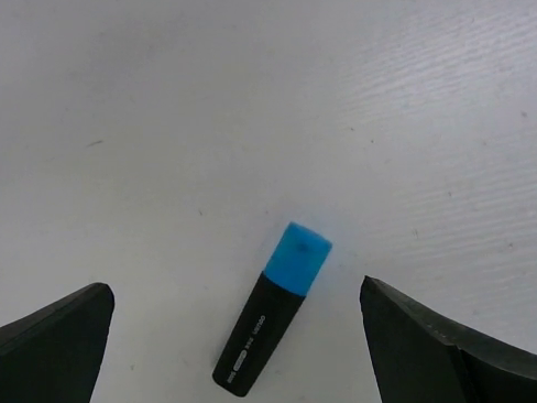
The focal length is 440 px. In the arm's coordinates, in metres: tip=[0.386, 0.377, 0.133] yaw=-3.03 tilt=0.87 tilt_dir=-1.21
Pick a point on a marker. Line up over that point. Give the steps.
Marker: at (278, 292)
Going straight down, the gripper lands at: (287, 264)
Gap right in the picture ≈ -0.005 m
Gap up in the picture ≈ -0.015 m
Picture right, in the arm's axes = (cos(yaw), sin(yaw)) = (cos(-3.03), sin(-3.03)) = (-0.994, -0.111)
Picture up, in the arm's axes = (-sin(yaw), cos(yaw)) = (0.111, -0.994)
Move = gap right × picture right + gap up × picture up = -0.005 × (-0.994, -0.111) + (-0.015) × (0.111, -0.994) = (0.003, 0.015) m
Goal = tip + move = (0.386, 0.377) + (0.003, 0.015) = (0.389, 0.392) m
Distance to move = √(0.003² + 0.015²) = 0.015 m
Lined up already (within 0.02 m)? 0.015 < 0.02, so yes
